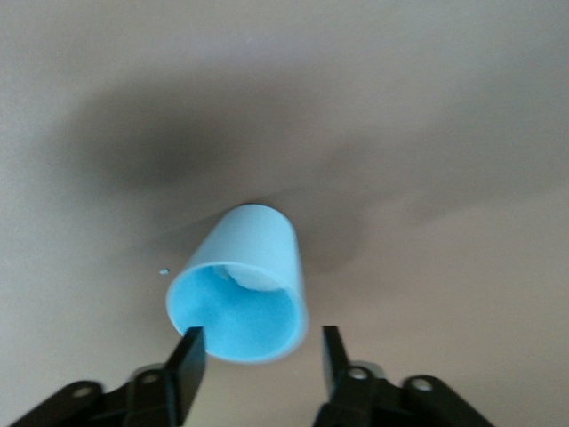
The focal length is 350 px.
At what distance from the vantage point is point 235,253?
17.5 centimetres

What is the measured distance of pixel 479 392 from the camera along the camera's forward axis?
325 mm

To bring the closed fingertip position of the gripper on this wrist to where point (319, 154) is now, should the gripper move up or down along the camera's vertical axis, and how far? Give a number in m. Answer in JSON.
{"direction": "up", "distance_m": 0.099}

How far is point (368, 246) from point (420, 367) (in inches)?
5.76

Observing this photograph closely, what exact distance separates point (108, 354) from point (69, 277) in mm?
100

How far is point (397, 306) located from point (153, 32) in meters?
0.259

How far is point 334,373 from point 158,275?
0.206 meters

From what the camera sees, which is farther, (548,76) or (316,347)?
(316,347)

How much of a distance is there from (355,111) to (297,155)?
0.147 feet

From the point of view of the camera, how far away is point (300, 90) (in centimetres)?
20.4

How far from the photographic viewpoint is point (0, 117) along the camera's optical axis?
8.93 inches

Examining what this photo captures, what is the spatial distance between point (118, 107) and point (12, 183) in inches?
4.42

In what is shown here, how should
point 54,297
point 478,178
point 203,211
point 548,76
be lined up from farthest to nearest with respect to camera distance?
point 54,297, point 203,211, point 478,178, point 548,76

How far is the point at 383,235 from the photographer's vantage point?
0.814 feet

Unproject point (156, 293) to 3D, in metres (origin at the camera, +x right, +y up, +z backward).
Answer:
(-0.112, -0.067, -0.295)

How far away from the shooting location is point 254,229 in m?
0.204

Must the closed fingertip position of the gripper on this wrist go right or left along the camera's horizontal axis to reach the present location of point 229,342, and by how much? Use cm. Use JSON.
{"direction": "left", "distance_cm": 2.2}

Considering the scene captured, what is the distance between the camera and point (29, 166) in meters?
0.243

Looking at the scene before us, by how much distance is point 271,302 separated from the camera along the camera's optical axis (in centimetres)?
22.4

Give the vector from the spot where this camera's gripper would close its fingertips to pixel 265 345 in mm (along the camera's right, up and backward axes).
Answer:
(-1, -14, -30)

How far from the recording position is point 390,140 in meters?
0.214

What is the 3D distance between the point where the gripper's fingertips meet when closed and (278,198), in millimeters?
105

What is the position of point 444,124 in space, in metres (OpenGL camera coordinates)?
(0.095, 0.054, -0.206)

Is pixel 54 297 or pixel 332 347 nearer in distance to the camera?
pixel 332 347

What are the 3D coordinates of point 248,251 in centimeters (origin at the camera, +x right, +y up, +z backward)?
(-2.0, -1.9, -17.8)

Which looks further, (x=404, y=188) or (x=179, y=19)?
(x=404, y=188)

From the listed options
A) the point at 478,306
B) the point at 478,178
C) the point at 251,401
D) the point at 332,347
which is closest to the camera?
the point at 332,347
